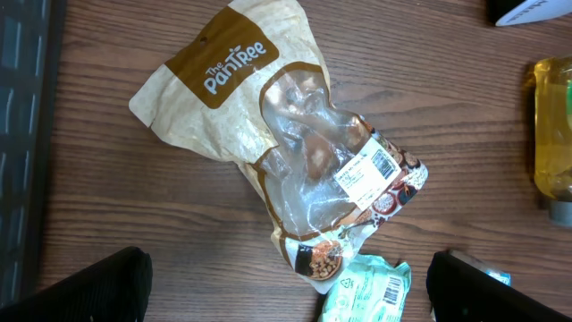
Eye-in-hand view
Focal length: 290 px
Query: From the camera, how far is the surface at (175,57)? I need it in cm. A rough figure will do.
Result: 22 cm
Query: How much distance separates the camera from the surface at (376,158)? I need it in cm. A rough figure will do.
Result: 23 cm
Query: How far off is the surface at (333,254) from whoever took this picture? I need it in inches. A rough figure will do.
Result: 9 in
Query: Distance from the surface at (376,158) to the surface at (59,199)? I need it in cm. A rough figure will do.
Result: 26 cm
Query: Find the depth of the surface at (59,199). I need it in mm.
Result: 229 mm
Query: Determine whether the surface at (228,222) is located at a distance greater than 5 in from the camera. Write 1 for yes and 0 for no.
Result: 1
